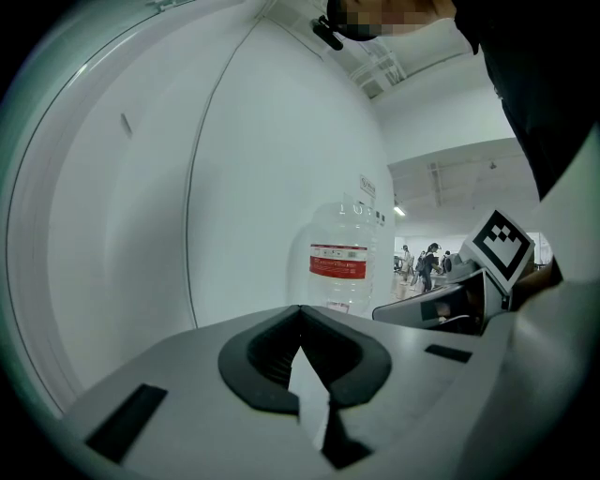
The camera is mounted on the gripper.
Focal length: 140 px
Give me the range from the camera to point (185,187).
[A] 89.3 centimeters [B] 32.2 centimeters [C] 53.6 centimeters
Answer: B
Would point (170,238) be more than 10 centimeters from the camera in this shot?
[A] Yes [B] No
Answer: A
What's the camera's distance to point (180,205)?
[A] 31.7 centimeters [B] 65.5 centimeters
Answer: A
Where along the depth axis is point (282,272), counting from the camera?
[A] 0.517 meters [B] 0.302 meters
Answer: A
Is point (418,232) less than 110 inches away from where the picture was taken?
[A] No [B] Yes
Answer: A
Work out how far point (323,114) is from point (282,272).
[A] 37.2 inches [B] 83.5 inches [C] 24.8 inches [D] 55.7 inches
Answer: A
